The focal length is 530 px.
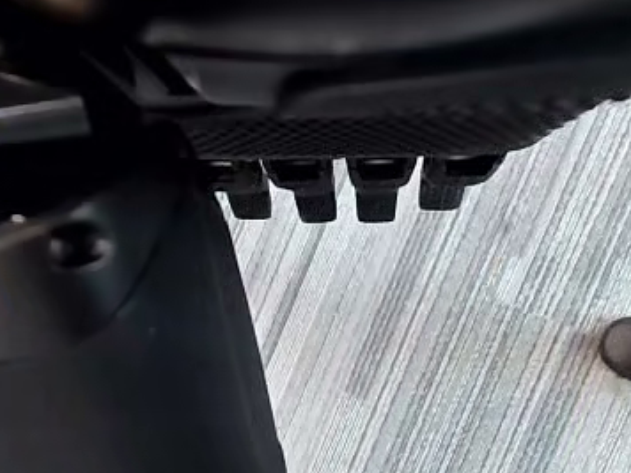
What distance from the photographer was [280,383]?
60.3cm

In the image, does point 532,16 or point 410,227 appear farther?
point 410,227

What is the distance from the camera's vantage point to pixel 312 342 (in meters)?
0.601

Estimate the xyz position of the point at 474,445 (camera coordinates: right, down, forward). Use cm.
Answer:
(16.0, 21.1, 52.0)

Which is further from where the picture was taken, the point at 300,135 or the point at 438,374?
the point at 438,374

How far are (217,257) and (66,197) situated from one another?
19 millimetres

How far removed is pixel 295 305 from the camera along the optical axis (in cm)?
61.8

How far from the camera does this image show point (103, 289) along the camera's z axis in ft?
0.169

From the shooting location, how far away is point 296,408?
0.590m

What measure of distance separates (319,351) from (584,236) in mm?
298

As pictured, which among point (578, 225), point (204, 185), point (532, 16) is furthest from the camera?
point (578, 225)

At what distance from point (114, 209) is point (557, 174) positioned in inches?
22.41

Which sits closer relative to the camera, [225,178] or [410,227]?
[225,178]

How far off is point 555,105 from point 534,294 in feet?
1.692

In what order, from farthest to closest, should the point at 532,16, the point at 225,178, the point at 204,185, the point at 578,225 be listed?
the point at 578,225 > the point at 225,178 > the point at 204,185 > the point at 532,16

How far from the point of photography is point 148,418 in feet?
0.178

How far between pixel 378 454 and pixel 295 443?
9.5 cm

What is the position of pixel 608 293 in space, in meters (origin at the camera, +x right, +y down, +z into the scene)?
(0.283, 0.055, 0.512)

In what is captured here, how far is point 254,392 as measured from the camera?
70mm

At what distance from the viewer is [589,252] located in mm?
526

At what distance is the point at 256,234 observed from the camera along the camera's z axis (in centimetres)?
65.6

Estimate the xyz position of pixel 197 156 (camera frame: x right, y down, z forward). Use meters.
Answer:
(-0.015, -0.010, 0.072)

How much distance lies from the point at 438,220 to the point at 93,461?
0.554 m
